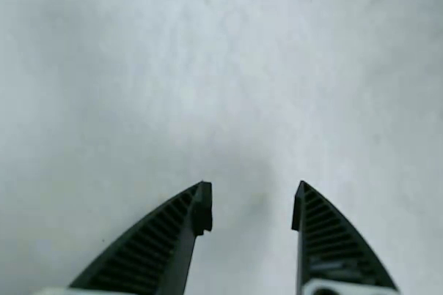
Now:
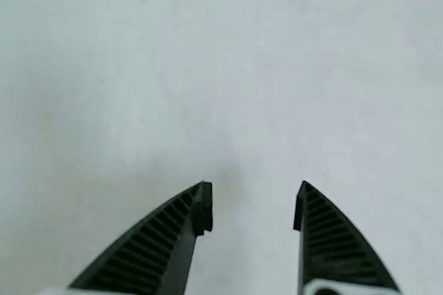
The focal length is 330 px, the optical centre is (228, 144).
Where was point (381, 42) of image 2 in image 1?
out of view
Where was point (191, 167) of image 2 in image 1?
[267, 186]
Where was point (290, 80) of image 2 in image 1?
[402, 93]
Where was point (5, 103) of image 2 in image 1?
[53, 82]
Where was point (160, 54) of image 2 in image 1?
[239, 40]
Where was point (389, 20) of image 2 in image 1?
out of view
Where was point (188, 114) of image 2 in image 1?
[269, 121]
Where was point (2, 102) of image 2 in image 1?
[50, 81]
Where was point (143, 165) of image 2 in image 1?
[211, 176]
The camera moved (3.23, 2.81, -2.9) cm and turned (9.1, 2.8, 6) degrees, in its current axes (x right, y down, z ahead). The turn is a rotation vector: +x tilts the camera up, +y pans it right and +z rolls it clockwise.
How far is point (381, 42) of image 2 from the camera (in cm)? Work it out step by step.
Match in image 1: out of view, so can't triangulate
Depth ≈ 17.7 cm
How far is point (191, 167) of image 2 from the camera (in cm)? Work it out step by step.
Match in image 1: (267, 186)
Lens distortion: small
Without the rotation = (267, 186) rotated by (-9.1, -2.8, -6) degrees = (259, 237)
Shift in y = 237 − 167 = 70 px
Pixels from centre = 237 − 144 = 93 px
Depth = (focal length × move down − pixels from centre × move ahead) ÷ shift = (330 × 2.81 − 93 × (-2.9)) ÷ 70 = (927.3 − (-269.7)) ÷ 70 = 1197 ÷ 70 = 17.1 cm
